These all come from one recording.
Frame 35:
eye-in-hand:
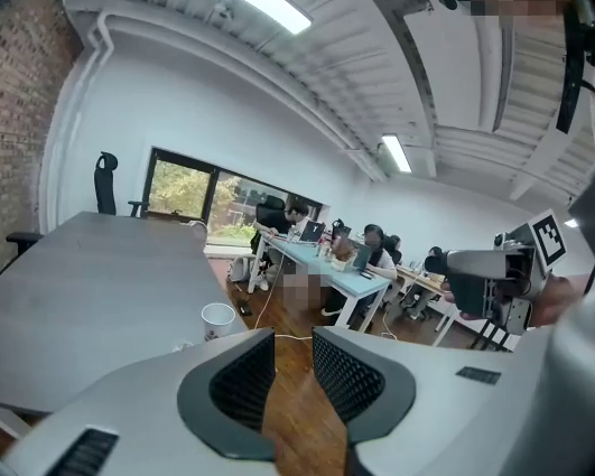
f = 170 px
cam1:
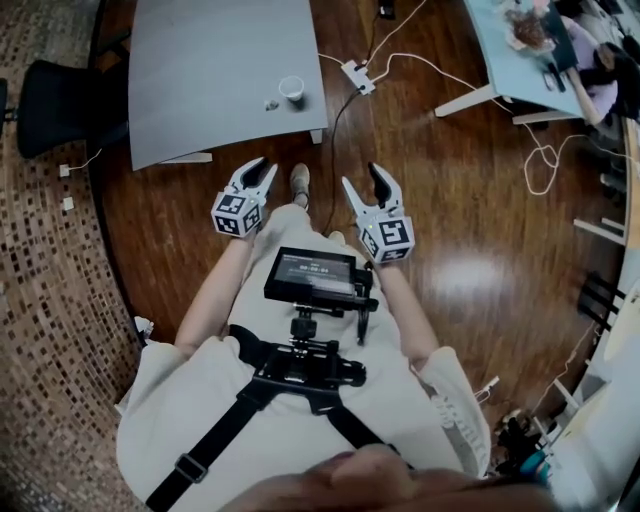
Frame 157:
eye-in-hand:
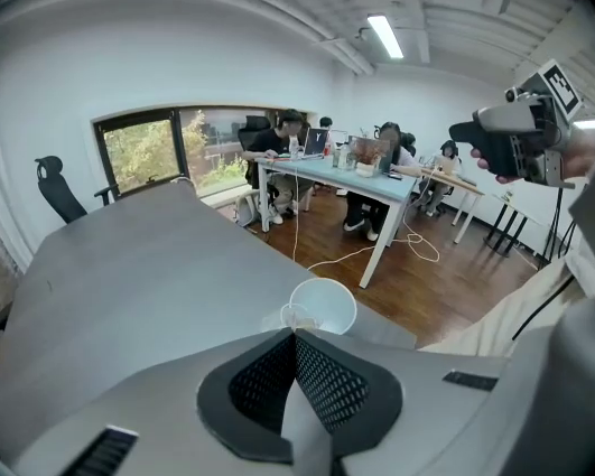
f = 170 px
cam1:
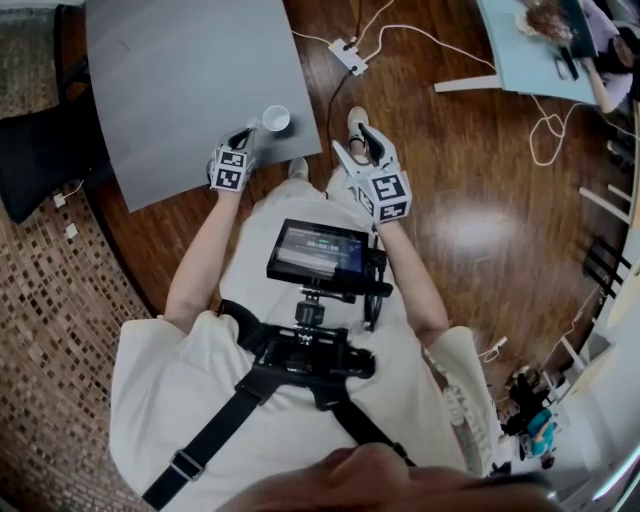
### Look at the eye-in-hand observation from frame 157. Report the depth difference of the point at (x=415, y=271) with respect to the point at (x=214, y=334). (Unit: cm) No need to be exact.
About 113 centimeters.

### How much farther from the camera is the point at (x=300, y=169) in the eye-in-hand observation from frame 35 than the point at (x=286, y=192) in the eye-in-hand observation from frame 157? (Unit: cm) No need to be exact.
138 centimeters.

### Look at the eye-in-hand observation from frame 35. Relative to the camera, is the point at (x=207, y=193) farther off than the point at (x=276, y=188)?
No.

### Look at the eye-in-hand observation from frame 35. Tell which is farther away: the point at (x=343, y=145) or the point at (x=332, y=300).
The point at (x=343, y=145).

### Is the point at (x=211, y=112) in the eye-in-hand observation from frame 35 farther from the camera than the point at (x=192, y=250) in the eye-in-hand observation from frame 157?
Yes.

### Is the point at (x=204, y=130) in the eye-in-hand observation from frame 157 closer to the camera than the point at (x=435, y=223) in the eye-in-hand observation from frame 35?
Yes.

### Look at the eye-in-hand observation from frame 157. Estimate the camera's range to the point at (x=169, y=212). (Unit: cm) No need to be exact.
About 51 centimeters.

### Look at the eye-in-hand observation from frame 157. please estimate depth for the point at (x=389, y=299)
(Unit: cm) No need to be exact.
About 111 centimeters.

